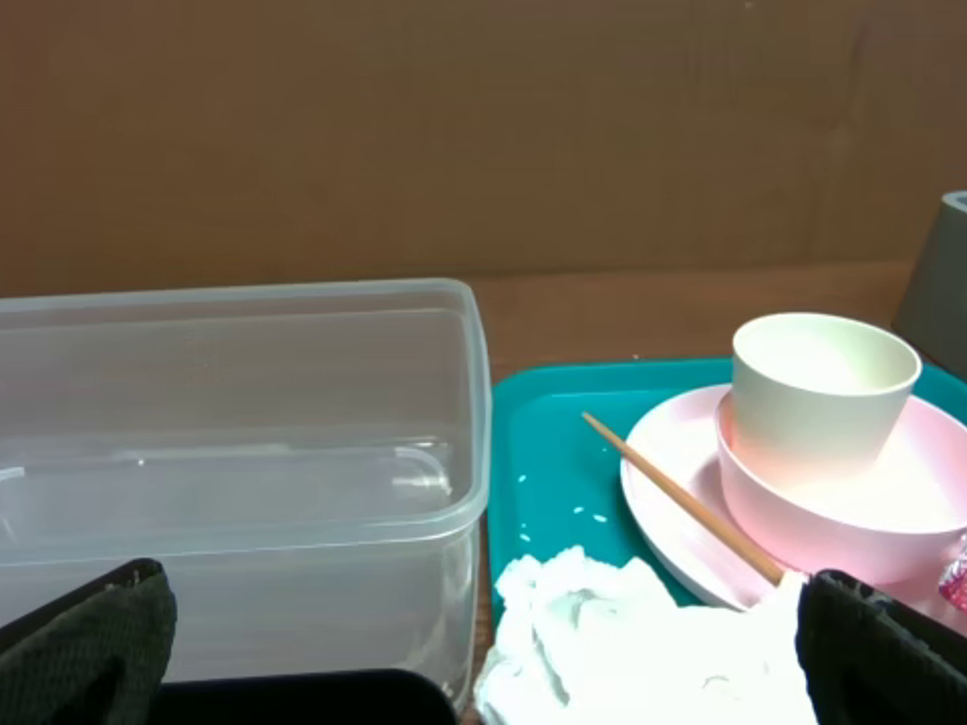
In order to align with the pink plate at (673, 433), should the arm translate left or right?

Right.

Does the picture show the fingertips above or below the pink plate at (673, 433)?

Below.

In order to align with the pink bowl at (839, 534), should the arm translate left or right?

Right.

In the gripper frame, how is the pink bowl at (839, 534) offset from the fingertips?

Right by 14 centimetres, down by 10 centimetres, forward by 13 centimetres.

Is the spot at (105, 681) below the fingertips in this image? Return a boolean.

True.

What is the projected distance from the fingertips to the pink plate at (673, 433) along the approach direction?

25 centimetres.

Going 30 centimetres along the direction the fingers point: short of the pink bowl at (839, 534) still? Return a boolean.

False

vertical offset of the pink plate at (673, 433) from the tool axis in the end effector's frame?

Down by 13 centimetres.

